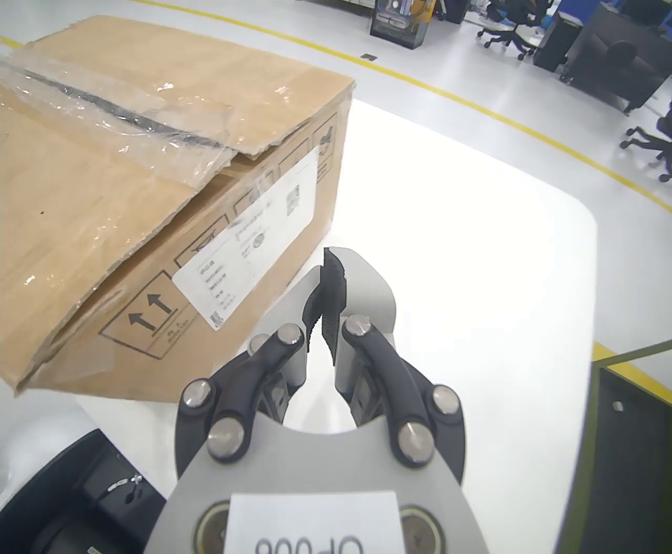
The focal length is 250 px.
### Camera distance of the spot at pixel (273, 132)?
about 13.7 cm

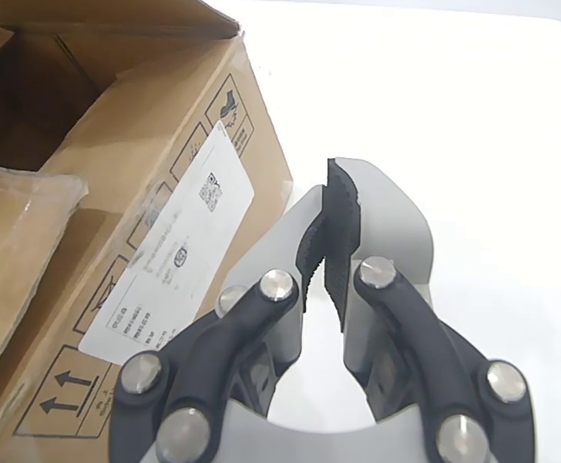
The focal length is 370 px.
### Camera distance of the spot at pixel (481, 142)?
about 33.0 cm

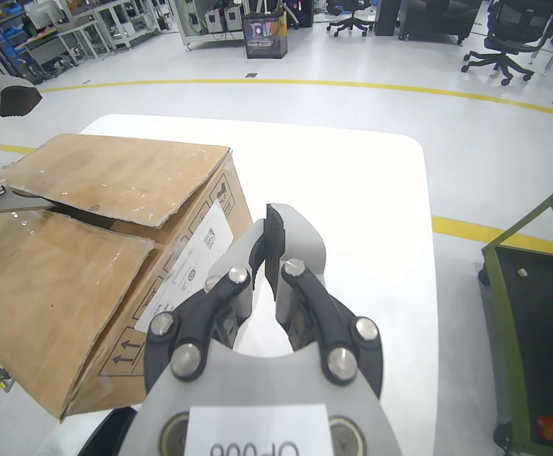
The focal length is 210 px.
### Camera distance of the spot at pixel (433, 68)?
about 191.5 cm

